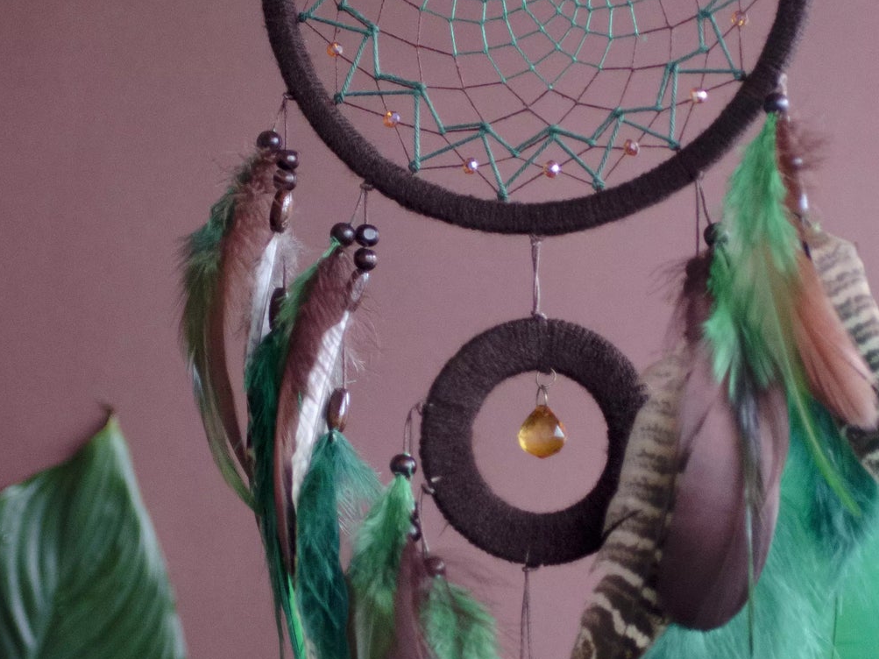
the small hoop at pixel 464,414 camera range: 70.5 cm
